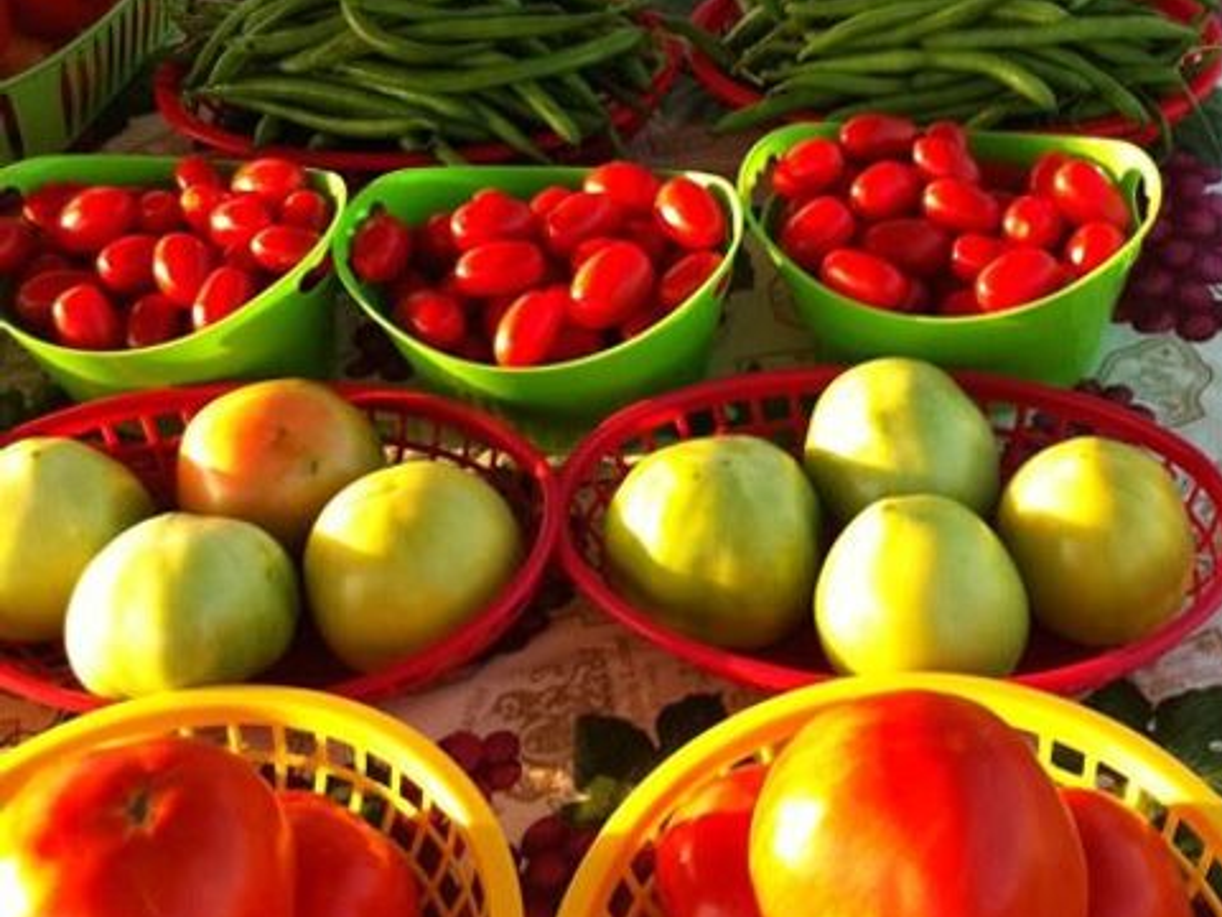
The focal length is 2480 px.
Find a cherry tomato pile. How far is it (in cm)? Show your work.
Location: (548, 266)
Endpoints: (355, 276), (731, 230)
Size in pixels = sqrt((731 - 355)**2 + (276 - 230)**2) = 379 px
Real size ~ 14.9 cm
Depth = focal length * real size / size in pixels = 2480 * 14.9 / 379 = 97.5 cm
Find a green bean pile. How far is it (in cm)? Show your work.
Location: (958, 19)
Endpoints: (714, 44), (1213, 3)
Size in pixels = sqrt((1213 - 714)**2 + (44 - 3)**2) = 501 px
Real size ~ 22.2 cm
Depth = focal length * real size / size in pixels = 2480 * 22.2 / 501 = 109.9 cm
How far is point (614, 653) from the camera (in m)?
0.91
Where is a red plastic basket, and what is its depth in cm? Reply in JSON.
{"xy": [790, 426], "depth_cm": 94.4}
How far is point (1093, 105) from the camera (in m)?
1.08
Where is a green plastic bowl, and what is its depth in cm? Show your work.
Location: (973, 337)
Endpoints: (780, 271), (1126, 276)
Size in pixels = sqrt((1126 - 780)**2 + (276 - 271)**2) = 346 px
Real size ~ 13.3 cm
Depth = focal length * real size / size in pixels = 2480 * 13.3 / 346 = 95.3 cm
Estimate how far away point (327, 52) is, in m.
1.10
